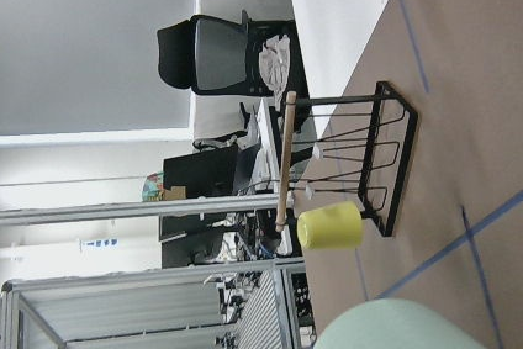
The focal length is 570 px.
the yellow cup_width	6.7 centimetres.
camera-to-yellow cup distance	86.6 centimetres.
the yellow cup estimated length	9.9 centimetres.
